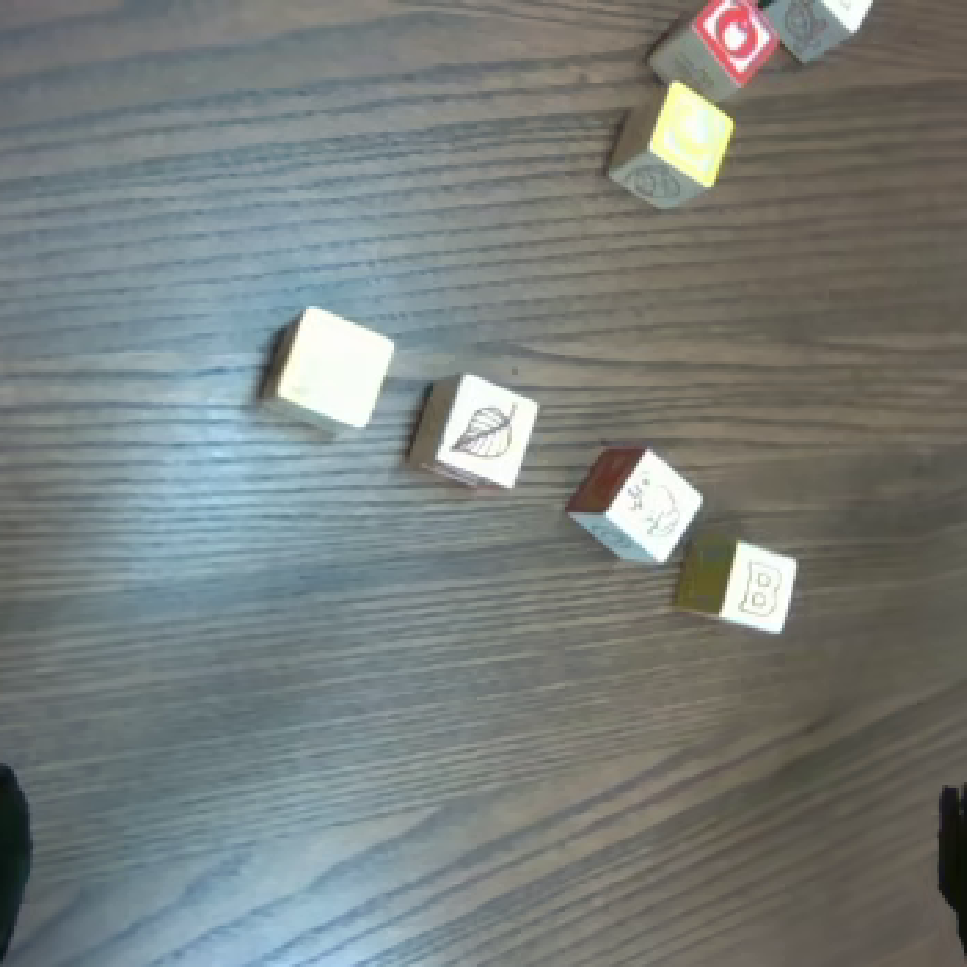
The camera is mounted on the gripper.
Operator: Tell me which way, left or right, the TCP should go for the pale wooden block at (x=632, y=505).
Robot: right
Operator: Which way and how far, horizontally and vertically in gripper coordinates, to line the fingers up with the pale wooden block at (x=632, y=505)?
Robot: 5.3 centimetres right, 6.9 centimetres down
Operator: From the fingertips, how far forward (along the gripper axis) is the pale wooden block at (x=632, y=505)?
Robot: 21.1 centimetres
